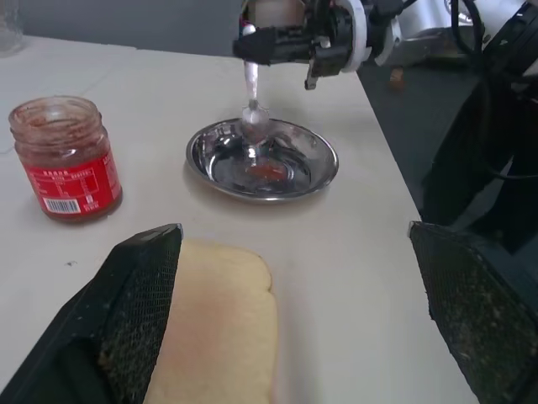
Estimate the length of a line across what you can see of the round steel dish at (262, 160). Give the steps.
Actual size: about 13.2 cm
Edge pixels: (186, 159), (337, 162)
Size in pixels = sqrt((337 - 186)^2 + (162 - 159)^2) = 151 px
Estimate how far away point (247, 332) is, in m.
0.179
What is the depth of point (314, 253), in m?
0.246
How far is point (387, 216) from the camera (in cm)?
28.4
